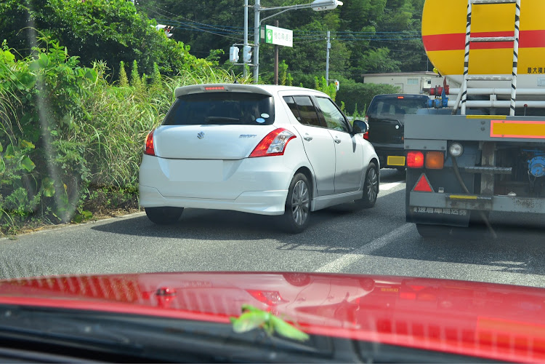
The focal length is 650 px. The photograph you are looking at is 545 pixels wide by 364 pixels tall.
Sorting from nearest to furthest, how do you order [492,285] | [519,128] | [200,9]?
1. [492,285]
2. [519,128]
3. [200,9]

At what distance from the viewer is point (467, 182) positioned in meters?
6.49

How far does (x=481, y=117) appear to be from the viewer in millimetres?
6207

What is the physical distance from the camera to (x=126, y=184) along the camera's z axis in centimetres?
880

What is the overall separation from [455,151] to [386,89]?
225ft

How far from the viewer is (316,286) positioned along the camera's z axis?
8.34ft

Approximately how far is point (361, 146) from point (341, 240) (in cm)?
243

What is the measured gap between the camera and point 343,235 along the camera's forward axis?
294 inches

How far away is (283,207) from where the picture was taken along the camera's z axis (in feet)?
23.3

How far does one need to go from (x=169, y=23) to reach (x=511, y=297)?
2600 inches

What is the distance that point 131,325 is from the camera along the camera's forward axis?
1.60 meters

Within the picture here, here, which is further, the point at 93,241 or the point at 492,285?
the point at 93,241

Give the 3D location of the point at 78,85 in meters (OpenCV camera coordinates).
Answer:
(-2.33, -1.15, 7.83)

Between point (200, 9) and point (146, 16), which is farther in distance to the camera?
point (200, 9)

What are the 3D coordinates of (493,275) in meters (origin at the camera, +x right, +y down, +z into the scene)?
(1.88, 0.80, 5.58)

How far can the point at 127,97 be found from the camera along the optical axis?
999cm

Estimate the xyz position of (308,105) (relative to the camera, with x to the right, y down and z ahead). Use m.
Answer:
(0.45, -0.95, 8.18)

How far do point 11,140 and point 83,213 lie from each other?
4.16 ft

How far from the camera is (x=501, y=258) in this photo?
6.31 meters

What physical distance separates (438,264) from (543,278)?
2.98 ft

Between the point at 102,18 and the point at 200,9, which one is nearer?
the point at 102,18

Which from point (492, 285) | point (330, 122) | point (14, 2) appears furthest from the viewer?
point (14, 2)

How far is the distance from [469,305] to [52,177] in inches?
255
